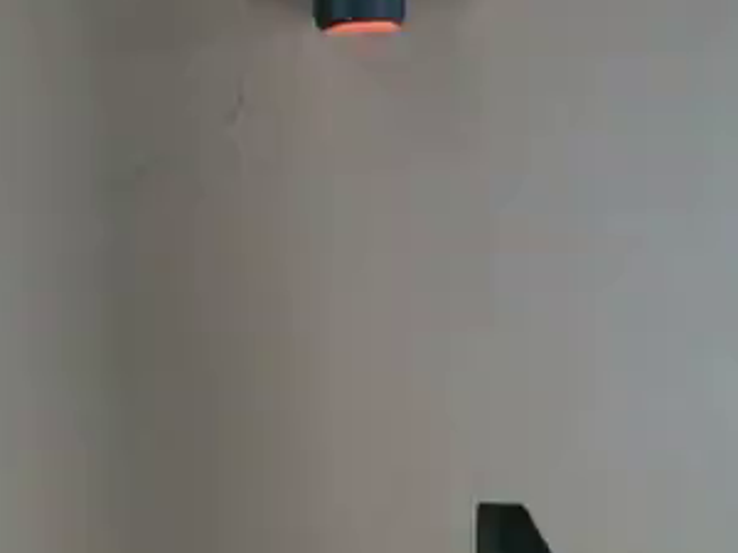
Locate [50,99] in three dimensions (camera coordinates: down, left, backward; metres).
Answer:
(-0.105, 0.190, -0.546)

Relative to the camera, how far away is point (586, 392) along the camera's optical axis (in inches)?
24.50

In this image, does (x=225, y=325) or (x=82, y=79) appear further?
(x=225, y=325)

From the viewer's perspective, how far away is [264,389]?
0.605 meters

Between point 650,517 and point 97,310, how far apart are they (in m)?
0.375

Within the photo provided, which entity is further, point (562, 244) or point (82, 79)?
point (562, 244)

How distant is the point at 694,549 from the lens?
0.657m

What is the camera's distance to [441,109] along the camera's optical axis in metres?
0.567

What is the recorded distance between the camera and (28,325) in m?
0.581

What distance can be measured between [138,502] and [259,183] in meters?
0.224

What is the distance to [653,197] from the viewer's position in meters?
0.592

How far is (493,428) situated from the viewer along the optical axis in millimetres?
624

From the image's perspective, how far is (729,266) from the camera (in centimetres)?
60.8

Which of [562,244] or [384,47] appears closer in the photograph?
[384,47]

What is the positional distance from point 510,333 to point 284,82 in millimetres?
208

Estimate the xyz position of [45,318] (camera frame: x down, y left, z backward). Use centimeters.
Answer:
(2.6, 20.2, -58.1)

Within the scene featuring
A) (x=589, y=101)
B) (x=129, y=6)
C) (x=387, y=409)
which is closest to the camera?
(x=129, y=6)

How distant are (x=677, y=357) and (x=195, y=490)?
1.028 feet

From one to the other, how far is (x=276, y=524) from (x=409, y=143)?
0.260 meters

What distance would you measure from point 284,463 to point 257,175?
18.6cm

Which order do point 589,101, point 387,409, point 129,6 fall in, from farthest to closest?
point 387,409 > point 589,101 > point 129,6

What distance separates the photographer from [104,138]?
555mm

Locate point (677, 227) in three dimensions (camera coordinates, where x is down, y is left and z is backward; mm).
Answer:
(-31, -184, -599)
